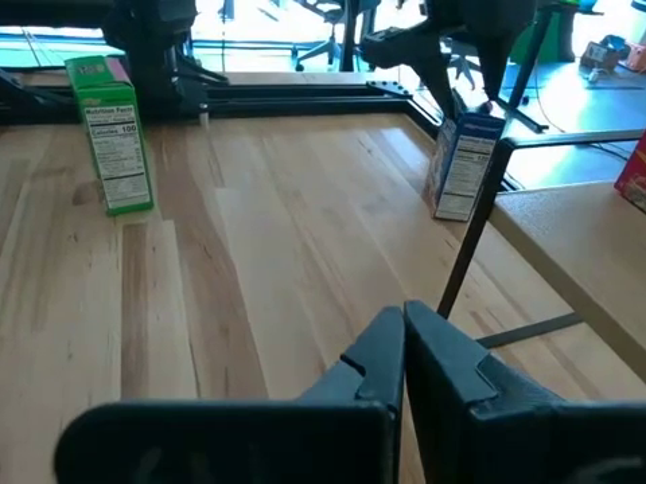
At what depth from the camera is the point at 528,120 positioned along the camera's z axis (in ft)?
9.697

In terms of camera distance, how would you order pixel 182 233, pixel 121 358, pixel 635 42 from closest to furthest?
pixel 121 358 < pixel 182 233 < pixel 635 42

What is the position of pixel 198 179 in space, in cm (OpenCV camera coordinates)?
(-13.6, -6.9, 49.7)

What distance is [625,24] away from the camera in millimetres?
3853

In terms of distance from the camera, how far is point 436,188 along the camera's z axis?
47.9 centimetres

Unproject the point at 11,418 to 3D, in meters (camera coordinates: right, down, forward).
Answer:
(-0.183, 0.105, 0.273)

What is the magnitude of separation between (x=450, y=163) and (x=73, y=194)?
38.0cm

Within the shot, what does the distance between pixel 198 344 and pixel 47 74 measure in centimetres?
55.0

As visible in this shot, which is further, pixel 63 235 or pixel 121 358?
pixel 63 235

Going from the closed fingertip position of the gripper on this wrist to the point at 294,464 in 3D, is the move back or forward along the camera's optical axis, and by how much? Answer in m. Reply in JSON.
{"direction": "back", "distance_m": 0.071}

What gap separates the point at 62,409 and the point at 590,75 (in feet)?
15.136

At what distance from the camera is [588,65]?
12.346 ft

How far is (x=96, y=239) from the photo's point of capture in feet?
1.327

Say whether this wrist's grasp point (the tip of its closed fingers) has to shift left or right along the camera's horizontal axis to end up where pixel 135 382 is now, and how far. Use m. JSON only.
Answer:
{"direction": "left", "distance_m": 0.143}

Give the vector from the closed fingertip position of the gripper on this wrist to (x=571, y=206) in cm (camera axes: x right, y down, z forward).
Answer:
(11.8, -3.9, 12.3)

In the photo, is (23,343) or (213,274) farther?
(213,274)

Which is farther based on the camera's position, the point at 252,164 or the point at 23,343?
the point at 252,164

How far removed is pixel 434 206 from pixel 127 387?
338 millimetres

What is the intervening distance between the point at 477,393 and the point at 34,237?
0.436m

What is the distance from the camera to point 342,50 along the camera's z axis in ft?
9.811

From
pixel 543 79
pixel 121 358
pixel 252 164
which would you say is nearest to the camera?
pixel 121 358

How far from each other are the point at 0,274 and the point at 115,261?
80 mm

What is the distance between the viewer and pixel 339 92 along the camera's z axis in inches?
28.07

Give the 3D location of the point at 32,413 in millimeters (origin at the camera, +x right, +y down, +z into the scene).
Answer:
(-173, 103, 277)

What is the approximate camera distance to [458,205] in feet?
1.531

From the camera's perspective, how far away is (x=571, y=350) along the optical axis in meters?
0.341

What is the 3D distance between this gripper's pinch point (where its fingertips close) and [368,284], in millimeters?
279
